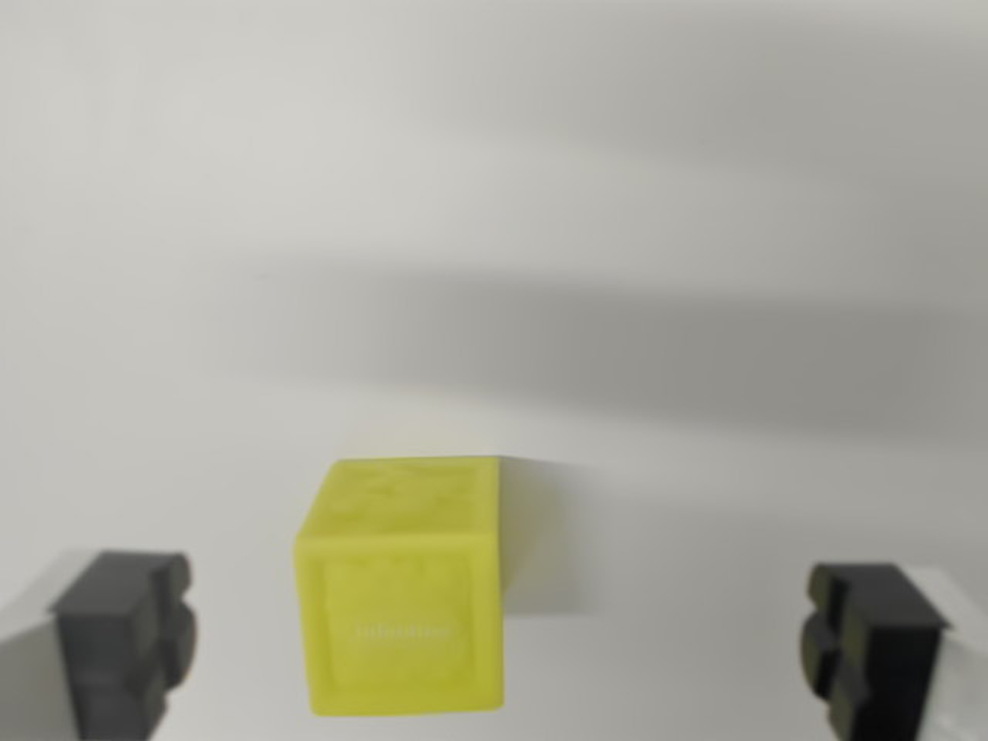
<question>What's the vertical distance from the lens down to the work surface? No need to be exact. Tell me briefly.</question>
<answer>It's 24 cm up.</answer>
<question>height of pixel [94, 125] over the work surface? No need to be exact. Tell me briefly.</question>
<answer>Its height is 0 cm.</answer>
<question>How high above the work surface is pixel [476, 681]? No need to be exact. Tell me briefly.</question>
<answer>Its height is 5 cm.</answer>
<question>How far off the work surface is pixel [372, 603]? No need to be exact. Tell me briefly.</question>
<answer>Its height is 5 cm.</answer>
